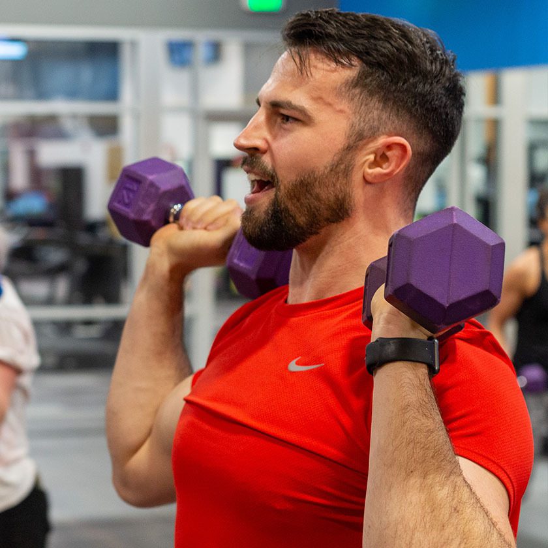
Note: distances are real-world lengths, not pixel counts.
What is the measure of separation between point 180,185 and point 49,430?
5010 millimetres

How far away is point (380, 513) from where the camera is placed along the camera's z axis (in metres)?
1.03

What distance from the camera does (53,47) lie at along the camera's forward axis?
6.92 m

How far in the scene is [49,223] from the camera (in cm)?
695

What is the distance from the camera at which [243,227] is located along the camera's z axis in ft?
4.69

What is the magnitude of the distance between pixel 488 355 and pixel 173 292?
0.72 meters

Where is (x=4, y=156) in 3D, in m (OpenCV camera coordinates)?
(-2.06, -0.90, 6.85)

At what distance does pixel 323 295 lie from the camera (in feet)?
4.66

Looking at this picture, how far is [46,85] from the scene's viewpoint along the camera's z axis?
6633 millimetres

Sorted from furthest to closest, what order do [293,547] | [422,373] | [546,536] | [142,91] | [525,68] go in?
[142,91], [546,536], [525,68], [293,547], [422,373]

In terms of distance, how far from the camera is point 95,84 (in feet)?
22.2

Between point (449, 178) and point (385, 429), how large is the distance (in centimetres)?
594

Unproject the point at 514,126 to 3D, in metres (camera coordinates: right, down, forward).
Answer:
(1.81, -1.11, 6.71)

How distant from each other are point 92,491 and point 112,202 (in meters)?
3.56

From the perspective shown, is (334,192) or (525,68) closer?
(334,192)

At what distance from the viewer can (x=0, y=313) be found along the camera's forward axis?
8.01 ft

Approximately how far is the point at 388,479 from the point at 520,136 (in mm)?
6051

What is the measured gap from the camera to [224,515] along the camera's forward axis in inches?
51.8

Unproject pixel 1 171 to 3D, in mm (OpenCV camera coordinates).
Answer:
(-2100, -792, 6887)

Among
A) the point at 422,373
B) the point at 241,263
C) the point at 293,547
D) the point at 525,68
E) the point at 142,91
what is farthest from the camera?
the point at 142,91

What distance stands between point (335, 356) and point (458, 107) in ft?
1.50

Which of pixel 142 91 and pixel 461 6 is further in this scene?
pixel 142 91
